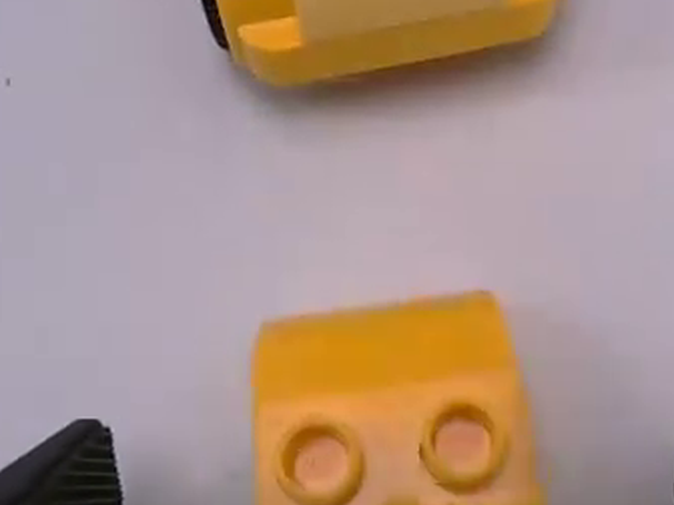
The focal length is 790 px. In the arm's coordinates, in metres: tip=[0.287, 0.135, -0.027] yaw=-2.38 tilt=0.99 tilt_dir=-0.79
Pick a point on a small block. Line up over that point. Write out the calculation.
Small block: pixel (396, 465)
Where the gripper would land: (395, 459)
Error right in the picture ≈ 0.001 m
Error up in the picture ≈ -0.002 m
Picture right, in the arm's axes = (cos(yaw), sin(yaw)) = (cos(-2.38), sin(-2.38)) = (-0.724, -0.690)
Picture up, in the arm's axes = (-sin(yaw), cos(yaw)) = (0.690, -0.724)
Move = error right * picture right + error up * picture up = 0.001 * (-0.724, -0.690) + (-0.002) * (0.690, -0.724) = (-0.002, 0.001) m
New position = tip + move = (0.287, 0.135) + (-0.002, 0.001) = (0.285, 0.136) m
Distance to move = sqrt((-0.002)^2 + 0.001^2) = 0.002 m
Lined up before moving (within 0.02 m)? 0.002 < 0.02, so yes
